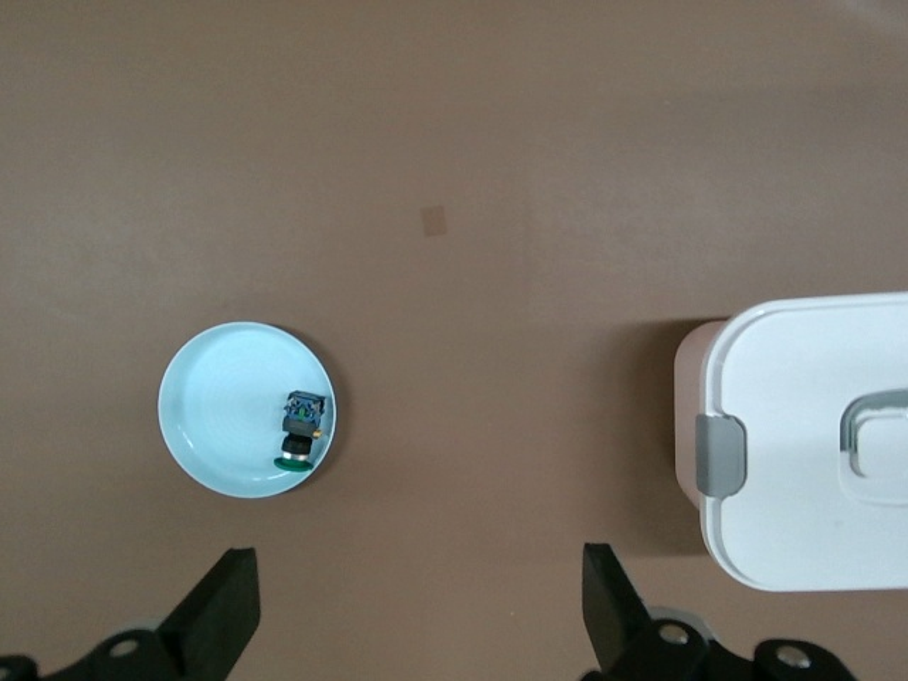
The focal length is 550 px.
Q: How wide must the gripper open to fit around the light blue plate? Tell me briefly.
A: Approximately 18.5cm.
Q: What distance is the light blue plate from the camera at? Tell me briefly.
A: It's 58.2cm away.
